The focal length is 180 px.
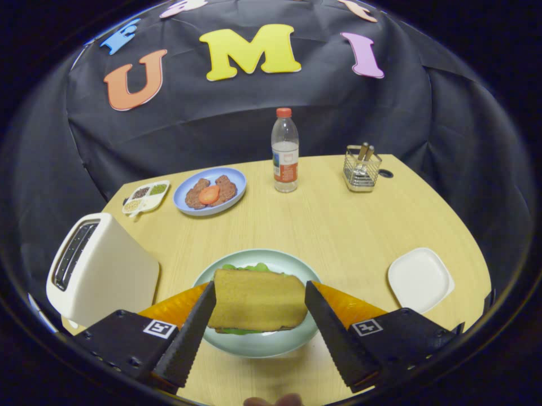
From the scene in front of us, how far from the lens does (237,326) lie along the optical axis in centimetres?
18.1

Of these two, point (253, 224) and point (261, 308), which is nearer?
point (261, 308)

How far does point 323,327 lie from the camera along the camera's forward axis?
86 mm

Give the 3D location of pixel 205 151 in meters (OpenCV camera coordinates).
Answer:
(-0.278, -0.254, 0.720)

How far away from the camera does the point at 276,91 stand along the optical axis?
0.578m

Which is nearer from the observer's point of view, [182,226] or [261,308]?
[261,308]

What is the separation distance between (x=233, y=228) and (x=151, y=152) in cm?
61.5

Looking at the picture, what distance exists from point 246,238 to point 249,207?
111mm

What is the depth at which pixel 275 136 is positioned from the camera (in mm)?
386

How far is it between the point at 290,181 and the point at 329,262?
251mm

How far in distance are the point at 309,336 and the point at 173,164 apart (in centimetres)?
84.5

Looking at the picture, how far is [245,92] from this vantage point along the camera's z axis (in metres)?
0.573

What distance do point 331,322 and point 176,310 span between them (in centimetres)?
9.4

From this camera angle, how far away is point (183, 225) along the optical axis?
0.411 meters

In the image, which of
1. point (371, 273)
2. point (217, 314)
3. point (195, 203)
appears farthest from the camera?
point (195, 203)

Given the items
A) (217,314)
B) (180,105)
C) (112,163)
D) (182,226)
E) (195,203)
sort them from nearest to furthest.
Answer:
(217,314)
(182,226)
(195,203)
(180,105)
(112,163)

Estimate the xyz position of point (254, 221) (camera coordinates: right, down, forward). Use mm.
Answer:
(-36, 49, 408)

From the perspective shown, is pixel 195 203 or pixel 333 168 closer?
pixel 195 203

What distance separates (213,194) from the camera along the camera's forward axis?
1.510 ft

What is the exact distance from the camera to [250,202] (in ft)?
1.526

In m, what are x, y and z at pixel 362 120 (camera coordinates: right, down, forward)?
(0.423, -0.429, 0.669)

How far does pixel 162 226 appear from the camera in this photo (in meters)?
0.412

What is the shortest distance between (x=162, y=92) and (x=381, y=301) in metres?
0.981
